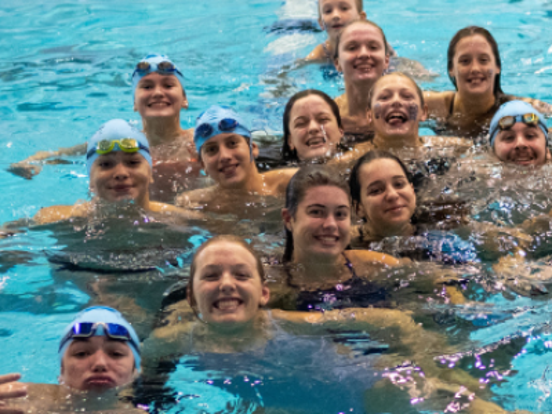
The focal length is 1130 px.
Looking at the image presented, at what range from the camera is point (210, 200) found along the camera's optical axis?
6.66 m

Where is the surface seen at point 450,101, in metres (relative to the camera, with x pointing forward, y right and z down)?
(7.94, 1.24, -0.75)

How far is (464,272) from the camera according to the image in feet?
18.0

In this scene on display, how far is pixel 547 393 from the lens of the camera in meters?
4.63

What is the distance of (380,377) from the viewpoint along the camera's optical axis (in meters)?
4.65

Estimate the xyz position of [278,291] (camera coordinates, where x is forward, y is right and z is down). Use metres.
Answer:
(5.20, 0.01, 0.39)

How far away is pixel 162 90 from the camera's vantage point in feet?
24.7

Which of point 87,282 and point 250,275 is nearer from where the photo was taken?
point 250,275

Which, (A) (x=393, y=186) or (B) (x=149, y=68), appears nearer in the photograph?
(A) (x=393, y=186)

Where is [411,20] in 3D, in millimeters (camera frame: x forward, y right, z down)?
(12856, 1563, -2148)

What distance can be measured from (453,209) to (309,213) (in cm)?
132

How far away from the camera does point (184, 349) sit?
192 inches

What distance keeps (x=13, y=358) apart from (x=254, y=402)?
4.20ft

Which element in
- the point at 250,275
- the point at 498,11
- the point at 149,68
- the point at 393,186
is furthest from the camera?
the point at 498,11

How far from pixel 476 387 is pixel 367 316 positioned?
0.58 m

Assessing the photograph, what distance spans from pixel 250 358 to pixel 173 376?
34 centimetres

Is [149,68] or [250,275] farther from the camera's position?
[149,68]

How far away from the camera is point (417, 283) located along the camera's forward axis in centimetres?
536

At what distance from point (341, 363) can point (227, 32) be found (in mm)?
8134

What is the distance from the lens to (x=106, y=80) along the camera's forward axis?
35.5 ft

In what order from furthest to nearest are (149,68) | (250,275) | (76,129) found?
(76,129), (149,68), (250,275)

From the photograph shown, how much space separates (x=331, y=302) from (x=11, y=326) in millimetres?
1630

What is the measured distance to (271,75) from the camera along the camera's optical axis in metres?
10.5
